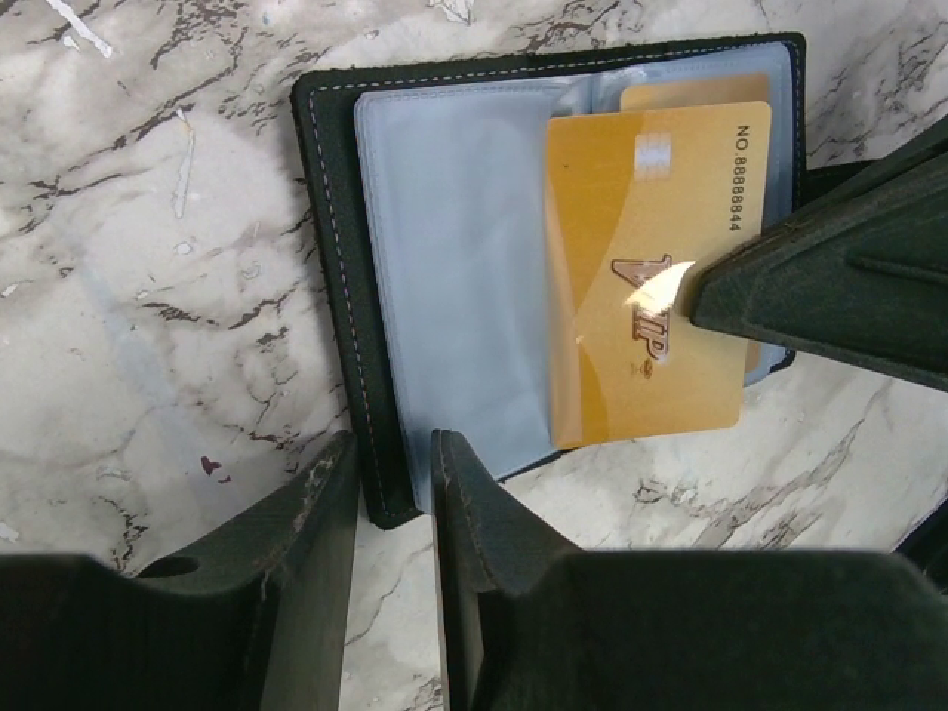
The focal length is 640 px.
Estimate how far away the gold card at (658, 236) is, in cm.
16.6
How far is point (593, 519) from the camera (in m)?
0.196
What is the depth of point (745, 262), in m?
0.156
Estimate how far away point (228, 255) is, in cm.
13.1
